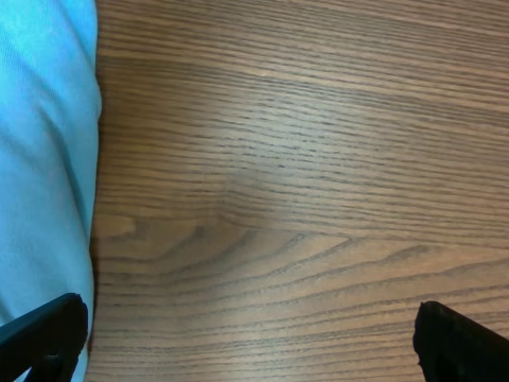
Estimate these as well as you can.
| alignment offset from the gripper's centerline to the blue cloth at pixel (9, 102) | 12.0 centimetres to the left, 3.8 centimetres up |
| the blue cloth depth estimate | 16.8 centimetres |
